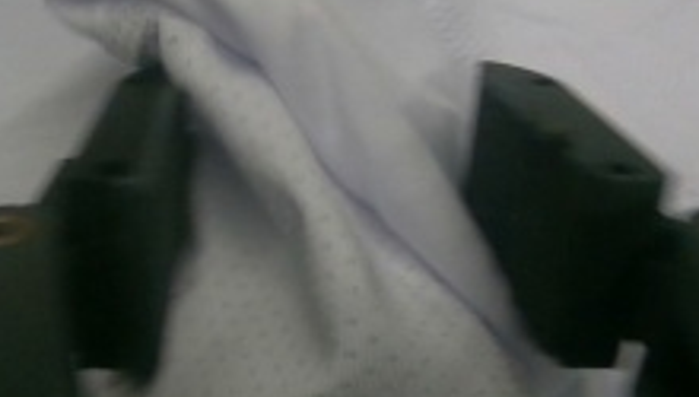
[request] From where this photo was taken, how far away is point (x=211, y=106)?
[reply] Point (x=211, y=106) sits 8.2cm from the camera.
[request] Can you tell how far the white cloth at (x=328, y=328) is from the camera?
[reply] The distance from the camera to the white cloth at (x=328, y=328) is 7.6cm.
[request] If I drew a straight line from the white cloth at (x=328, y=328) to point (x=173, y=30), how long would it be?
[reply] The estimated distance from point (x=173, y=30) to the white cloth at (x=328, y=328) is 4.1cm.
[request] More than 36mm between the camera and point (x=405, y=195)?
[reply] yep
